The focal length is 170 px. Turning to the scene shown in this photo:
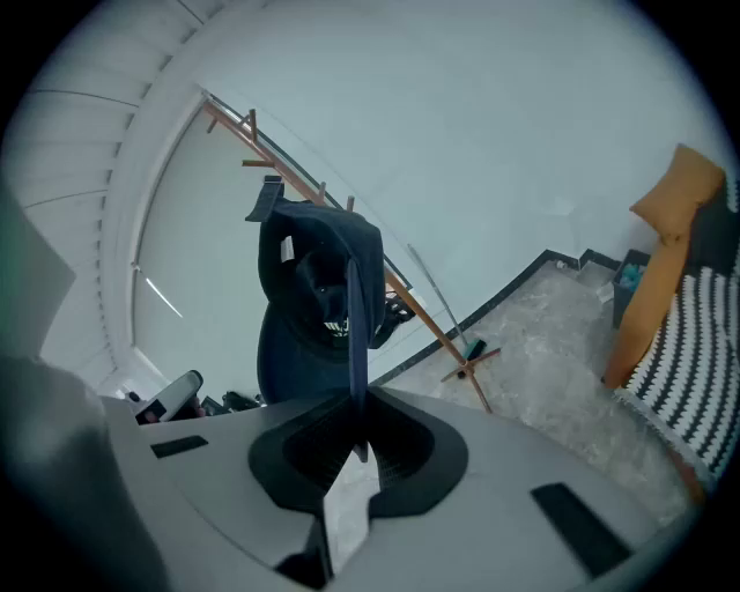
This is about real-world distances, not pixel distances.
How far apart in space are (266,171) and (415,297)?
118.4 cm

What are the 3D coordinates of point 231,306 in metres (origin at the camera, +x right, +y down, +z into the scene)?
(-1.080, 0.088, 1.165)

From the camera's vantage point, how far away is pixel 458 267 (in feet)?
3.042

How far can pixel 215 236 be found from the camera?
93.7 centimetres

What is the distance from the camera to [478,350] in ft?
2.884

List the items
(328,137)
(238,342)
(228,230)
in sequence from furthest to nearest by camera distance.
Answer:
(238,342) → (228,230) → (328,137)

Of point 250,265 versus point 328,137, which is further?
point 250,265

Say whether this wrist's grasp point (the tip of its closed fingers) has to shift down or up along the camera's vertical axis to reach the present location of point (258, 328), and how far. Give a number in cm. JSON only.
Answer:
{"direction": "down", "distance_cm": 21.3}

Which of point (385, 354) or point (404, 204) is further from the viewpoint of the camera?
point (385, 354)

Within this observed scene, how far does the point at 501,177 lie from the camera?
0.700 metres

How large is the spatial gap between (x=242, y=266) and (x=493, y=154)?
1662mm

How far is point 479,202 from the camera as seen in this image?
2.521 feet

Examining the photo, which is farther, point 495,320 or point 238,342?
point 238,342

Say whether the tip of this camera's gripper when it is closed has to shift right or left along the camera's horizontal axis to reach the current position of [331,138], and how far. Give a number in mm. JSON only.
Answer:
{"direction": "left", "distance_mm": 174}

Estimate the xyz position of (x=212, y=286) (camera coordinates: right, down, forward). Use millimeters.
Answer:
(-1221, -75, 1087)

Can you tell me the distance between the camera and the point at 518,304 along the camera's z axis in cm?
91.0

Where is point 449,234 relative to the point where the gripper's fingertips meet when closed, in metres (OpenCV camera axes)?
(0.427, -0.379, 0.741)

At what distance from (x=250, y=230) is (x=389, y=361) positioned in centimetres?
130.1

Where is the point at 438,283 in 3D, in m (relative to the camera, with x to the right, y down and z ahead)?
(0.402, -0.069, 0.972)

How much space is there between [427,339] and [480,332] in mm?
352

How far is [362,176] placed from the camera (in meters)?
0.736

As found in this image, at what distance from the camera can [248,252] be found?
1006 millimetres

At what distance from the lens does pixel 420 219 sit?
2.693ft

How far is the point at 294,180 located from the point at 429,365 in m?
1.245

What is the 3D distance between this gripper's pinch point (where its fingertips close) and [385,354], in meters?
1.158

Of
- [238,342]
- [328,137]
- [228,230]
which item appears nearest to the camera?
[328,137]

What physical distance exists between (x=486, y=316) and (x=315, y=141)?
140.6 centimetres
